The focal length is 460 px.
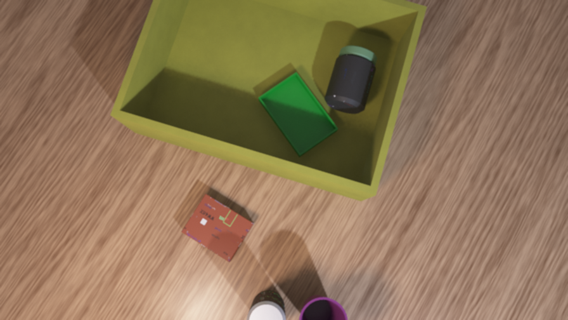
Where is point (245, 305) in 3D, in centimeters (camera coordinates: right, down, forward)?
(-6.2, 23.5, 74.7)

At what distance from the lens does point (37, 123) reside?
79.0 centimetres

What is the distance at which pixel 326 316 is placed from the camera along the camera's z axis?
742 mm

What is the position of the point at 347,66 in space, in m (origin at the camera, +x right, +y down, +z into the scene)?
(0.102, -0.149, 0.741)

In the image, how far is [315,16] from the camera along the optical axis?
0.82 meters

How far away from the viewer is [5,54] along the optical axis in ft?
2.65

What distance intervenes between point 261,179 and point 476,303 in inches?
15.93

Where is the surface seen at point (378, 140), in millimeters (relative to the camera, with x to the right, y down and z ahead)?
(146, -30, 710)

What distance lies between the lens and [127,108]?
700 mm

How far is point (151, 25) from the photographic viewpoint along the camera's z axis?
694 mm

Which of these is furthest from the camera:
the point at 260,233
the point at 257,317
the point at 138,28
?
the point at 138,28

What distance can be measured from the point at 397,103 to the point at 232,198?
307 mm

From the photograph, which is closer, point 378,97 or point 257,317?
point 257,317

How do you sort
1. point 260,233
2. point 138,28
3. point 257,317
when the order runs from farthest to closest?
point 138,28
point 260,233
point 257,317

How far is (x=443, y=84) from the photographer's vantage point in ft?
2.66

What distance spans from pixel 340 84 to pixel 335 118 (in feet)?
0.25

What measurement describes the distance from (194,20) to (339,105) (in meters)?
0.30

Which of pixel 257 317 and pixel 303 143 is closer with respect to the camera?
pixel 257 317

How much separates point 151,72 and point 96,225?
0.27 metres

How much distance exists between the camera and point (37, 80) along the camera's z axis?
0.80m

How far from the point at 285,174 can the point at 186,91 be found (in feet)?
0.76

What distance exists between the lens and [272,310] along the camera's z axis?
24.30 inches
